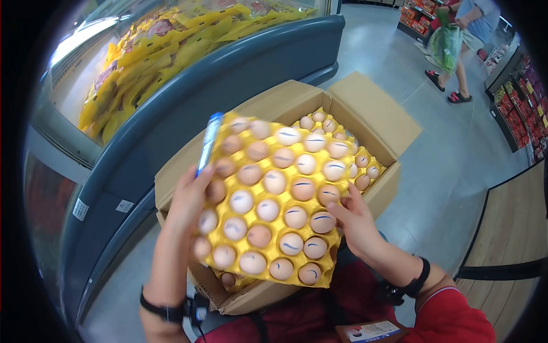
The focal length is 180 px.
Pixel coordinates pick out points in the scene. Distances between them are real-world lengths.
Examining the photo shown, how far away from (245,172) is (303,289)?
1.152 ft

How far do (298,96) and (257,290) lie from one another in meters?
0.53

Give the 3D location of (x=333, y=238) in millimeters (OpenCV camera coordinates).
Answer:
(74, 105, 292)

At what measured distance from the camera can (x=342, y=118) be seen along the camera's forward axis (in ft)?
1.73

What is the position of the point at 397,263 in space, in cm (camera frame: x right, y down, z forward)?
(16.5, 13.1, 21.6)

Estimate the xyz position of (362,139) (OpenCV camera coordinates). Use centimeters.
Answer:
(22.1, -12.4, 51.1)

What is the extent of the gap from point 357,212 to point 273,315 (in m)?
0.36

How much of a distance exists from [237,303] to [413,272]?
366mm

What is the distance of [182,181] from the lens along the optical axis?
219 millimetres

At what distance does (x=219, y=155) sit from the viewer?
317 millimetres

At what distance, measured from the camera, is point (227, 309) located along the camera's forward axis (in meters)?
0.30

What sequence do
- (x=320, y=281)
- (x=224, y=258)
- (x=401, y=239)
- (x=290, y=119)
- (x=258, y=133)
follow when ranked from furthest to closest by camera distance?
(x=401, y=239)
(x=290, y=119)
(x=258, y=133)
(x=320, y=281)
(x=224, y=258)

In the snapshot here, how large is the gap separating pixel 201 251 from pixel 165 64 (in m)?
0.44

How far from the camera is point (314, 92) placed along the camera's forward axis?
0.50 m

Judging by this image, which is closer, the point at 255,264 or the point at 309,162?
the point at 255,264

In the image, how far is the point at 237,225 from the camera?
0.26m

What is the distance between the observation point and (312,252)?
28.2cm

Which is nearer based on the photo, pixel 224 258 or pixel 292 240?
pixel 224 258

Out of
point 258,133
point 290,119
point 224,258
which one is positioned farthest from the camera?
point 290,119

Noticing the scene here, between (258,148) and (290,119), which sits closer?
(258,148)

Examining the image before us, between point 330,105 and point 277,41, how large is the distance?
26.6 centimetres

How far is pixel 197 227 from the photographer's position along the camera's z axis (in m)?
0.24

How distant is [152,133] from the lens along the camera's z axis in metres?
0.38
